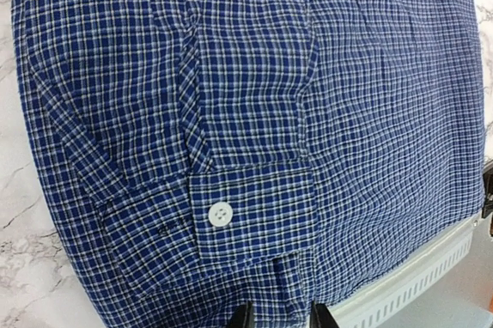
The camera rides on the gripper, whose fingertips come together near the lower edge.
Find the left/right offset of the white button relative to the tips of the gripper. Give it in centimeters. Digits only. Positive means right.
-3.0

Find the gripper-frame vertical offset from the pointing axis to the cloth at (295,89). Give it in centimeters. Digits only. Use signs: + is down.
-6.2

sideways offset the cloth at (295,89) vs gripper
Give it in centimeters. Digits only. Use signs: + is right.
+0.7

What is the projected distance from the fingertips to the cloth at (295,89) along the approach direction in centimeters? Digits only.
9.1

